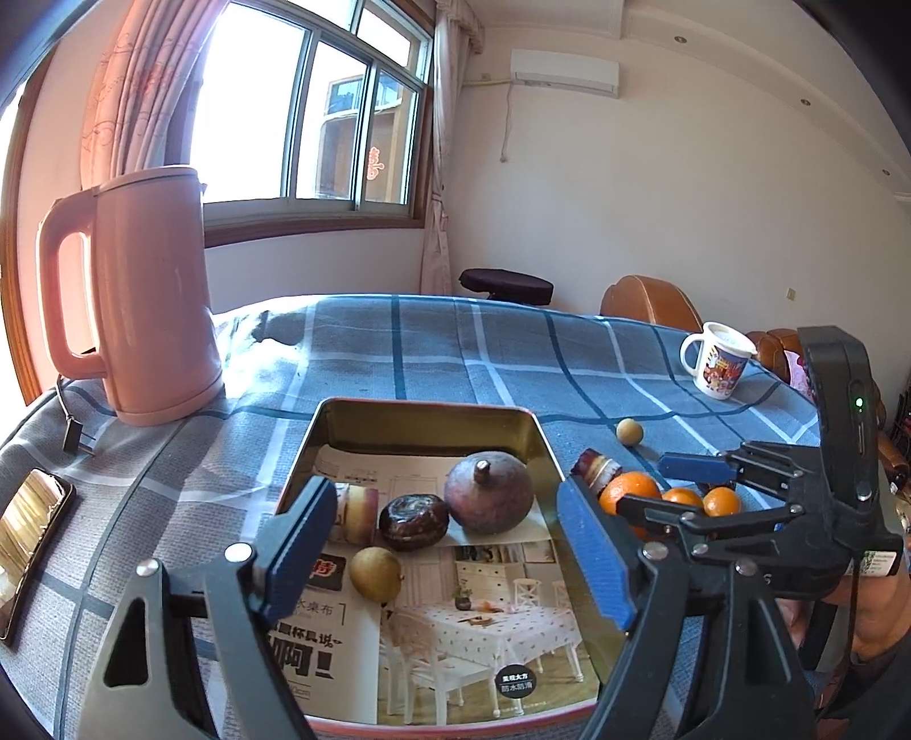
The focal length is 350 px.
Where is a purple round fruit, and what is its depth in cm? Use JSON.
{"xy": [489, 493], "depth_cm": 17.6}
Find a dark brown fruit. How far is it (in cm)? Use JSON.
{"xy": [414, 519], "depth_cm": 17.3}
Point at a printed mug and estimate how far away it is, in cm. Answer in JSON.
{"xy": [718, 368], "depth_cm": 40.6}
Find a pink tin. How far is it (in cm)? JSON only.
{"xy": [427, 406], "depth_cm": 24.2}
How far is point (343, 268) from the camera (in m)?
1.61
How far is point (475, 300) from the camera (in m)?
0.46
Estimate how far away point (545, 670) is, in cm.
11.9
